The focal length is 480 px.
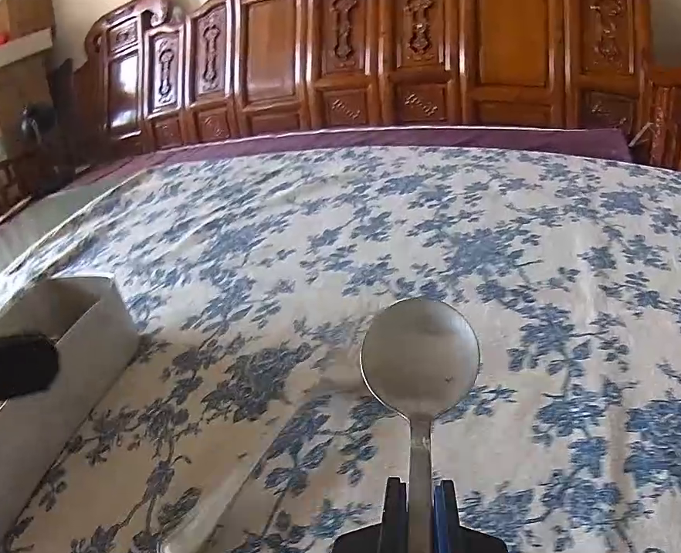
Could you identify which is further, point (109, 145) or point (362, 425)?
point (109, 145)

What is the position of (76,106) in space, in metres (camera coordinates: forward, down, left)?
(1.813, -0.816, 1.193)

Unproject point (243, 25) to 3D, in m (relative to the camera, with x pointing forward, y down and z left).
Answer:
(1.379, -0.824, 0.337)

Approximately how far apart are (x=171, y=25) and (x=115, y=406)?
1.66 meters

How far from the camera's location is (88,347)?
280 millimetres

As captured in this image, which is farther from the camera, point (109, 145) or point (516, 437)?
point (109, 145)

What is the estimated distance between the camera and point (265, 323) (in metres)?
0.32

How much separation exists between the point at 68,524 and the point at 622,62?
1.31 meters

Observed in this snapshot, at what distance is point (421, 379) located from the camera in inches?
5.82

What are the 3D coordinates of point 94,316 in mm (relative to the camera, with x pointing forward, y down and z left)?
(286, 18, 164)

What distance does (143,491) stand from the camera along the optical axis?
0.22 m

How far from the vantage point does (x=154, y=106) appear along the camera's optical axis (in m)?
1.62

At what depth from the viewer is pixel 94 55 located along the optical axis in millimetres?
1689

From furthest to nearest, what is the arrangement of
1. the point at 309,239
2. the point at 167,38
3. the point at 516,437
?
the point at 167,38
the point at 309,239
the point at 516,437

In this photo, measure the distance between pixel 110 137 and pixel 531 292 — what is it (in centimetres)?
192.3

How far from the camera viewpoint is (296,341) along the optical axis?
29.9 centimetres

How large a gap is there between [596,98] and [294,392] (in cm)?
112.2

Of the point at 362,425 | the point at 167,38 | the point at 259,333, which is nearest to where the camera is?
the point at 362,425

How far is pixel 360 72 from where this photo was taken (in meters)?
1.26

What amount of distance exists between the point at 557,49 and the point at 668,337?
1048 millimetres

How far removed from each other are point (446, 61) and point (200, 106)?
83.5 centimetres

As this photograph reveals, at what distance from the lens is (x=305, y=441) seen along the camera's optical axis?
8.94 inches
